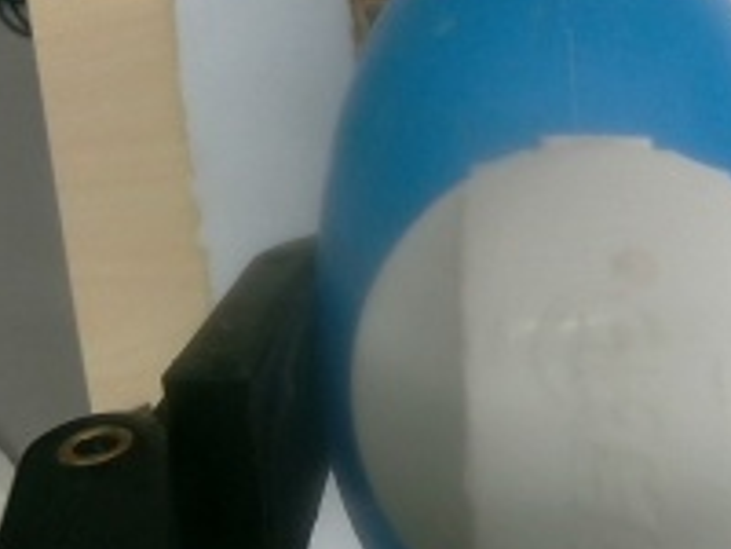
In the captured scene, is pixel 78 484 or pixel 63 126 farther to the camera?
pixel 63 126

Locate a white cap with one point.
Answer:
(604, 415)

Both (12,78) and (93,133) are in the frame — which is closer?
(93,133)

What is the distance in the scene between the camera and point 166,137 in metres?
0.43

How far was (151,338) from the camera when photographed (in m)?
0.44

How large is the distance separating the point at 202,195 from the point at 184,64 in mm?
68

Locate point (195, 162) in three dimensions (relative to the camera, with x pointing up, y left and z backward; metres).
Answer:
(0.057, 0.085, -0.423)

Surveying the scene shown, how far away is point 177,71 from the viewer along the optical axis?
43.0cm

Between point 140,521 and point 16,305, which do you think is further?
point 16,305

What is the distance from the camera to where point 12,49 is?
1204mm

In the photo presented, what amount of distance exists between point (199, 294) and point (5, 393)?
91.9 centimetres

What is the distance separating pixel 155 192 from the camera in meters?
0.44

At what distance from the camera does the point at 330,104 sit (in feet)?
1.32

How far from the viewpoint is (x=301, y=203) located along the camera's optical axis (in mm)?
409

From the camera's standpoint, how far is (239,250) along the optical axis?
1.376ft

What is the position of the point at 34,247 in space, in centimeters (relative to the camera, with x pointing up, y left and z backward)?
(4.0, 46.6, -120.7)

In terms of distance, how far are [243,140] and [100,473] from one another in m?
0.36

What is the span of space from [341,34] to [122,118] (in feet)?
0.42
